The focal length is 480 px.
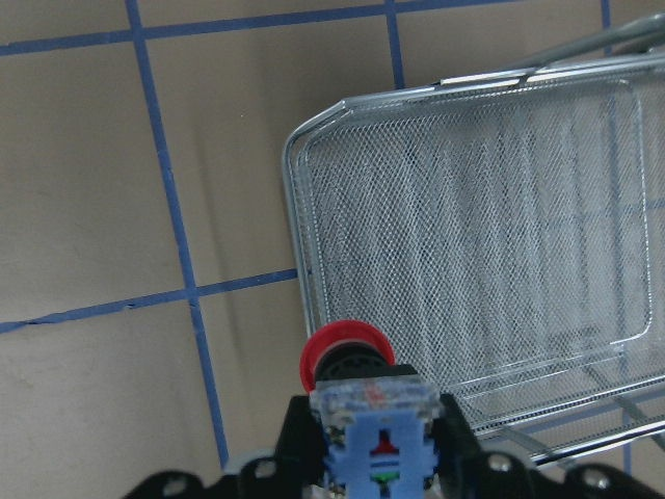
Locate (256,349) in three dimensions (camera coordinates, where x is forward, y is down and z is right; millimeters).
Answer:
(493, 102, -80)

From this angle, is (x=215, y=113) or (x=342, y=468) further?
(x=215, y=113)

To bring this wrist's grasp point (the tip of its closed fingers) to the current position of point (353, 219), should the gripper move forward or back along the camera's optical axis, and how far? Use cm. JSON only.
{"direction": "forward", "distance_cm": 31.2}

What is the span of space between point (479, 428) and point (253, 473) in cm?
36.1

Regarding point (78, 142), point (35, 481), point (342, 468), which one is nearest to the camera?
point (342, 468)

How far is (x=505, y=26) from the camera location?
497 mm

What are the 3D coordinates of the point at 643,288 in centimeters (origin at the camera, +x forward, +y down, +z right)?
(54.1, 4.4, 34.7)

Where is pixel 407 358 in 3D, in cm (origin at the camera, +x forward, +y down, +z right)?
(49.8, 11.2, 7.5)

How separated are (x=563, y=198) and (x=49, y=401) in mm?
555

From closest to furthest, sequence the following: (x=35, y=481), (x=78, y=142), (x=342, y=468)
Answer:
1. (x=342, y=468)
2. (x=78, y=142)
3. (x=35, y=481)

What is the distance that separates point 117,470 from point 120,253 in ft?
0.72

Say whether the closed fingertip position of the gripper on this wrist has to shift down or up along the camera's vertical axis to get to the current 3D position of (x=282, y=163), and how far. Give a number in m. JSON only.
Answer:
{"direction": "up", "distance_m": 0.140}

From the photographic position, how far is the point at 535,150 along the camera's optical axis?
1.633 feet

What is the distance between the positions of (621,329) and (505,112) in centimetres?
27.7

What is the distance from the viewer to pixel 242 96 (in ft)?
1.49

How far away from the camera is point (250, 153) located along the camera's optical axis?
1.521 ft

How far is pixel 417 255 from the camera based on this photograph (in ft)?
1.60

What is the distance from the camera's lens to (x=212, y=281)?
18.67 inches

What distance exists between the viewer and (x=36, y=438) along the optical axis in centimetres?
46.3

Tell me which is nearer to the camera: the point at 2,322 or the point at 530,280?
the point at 2,322

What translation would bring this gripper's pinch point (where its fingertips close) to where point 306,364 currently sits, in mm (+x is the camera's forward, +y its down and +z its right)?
(60, -5, -25)

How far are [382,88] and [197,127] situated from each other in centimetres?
18.4

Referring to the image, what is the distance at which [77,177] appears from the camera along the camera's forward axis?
43.7 cm

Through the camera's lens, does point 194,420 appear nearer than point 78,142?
No

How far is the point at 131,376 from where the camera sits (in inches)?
18.60

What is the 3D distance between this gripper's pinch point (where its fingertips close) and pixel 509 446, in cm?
29.0

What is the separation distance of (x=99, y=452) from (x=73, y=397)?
0.06 metres
